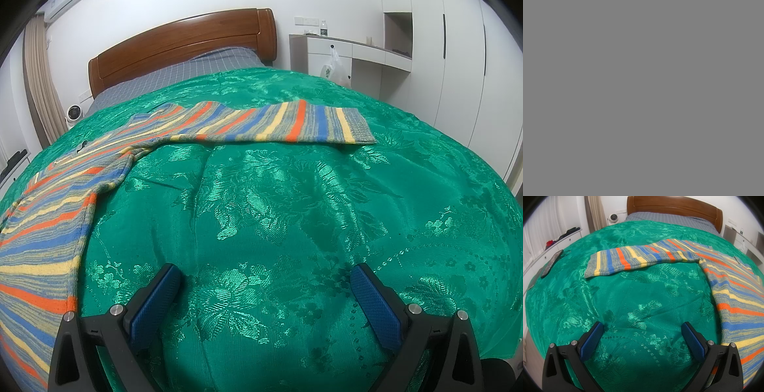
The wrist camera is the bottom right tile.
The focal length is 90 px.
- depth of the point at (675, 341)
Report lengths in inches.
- Depth: 3.2 in.
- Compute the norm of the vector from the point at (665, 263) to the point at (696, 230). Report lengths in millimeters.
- Straight line: 777 mm.
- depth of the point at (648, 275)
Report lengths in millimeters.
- It's 139 mm away.
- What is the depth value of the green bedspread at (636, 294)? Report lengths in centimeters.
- Somewhere near 11.7 cm.
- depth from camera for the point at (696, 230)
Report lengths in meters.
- I'd estimate 0.555 m.
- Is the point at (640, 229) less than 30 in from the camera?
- yes
